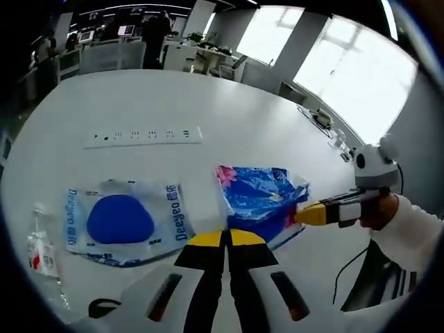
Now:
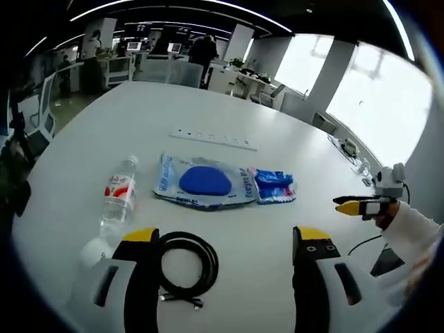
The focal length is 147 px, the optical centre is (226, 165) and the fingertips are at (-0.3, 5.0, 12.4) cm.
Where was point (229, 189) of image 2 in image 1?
[150, 230]
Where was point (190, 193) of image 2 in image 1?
[102, 243]
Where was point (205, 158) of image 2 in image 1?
[116, 180]
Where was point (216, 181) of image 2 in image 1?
[130, 218]
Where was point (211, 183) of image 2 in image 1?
[124, 223]
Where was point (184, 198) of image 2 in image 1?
[94, 253]
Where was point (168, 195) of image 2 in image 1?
[78, 251]
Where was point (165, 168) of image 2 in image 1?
[68, 212]
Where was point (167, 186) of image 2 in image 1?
[76, 237]
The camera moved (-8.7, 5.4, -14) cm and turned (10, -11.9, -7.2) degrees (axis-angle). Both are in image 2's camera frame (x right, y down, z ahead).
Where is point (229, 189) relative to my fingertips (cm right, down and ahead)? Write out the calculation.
Match in image 1: (150, 230)
Lens distortion: too large to triangulate
Estimated depth: about 30.7 cm
Right of the camera: about 0.6 cm
Down from the camera: about 5.2 cm
From the fingertips = (right, down, depth) - fingertips = (0.6, 5.2, 30.7) - (-0.3, 5.0, 12.4) = (0.9, 0.2, 18.3) cm
Between the fingers? no
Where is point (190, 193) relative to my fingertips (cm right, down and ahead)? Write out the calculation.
Match in image 1: (102, 243)
Lens distortion: too large to triangulate
Estimated depth: about 27.9 cm
Right of the camera: about -7.0 cm
Down from the camera: about 5.5 cm
From the fingertips = (right, down, depth) - fingertips = (-7.0, 5.5, 27.9) - (-0.3, 5.0, 12.4) = (-6.7, 0.5, 15.5) cm
Between the fingers? no
